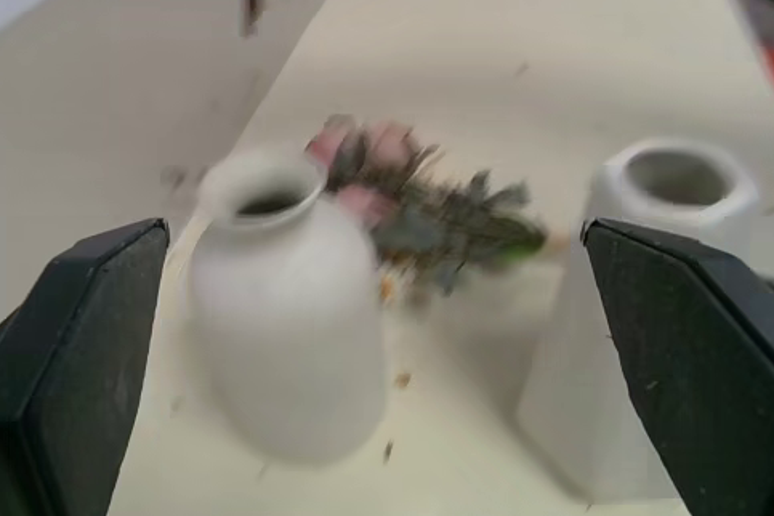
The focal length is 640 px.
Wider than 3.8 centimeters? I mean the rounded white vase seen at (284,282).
Yes
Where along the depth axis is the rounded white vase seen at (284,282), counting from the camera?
22.5 centimeters
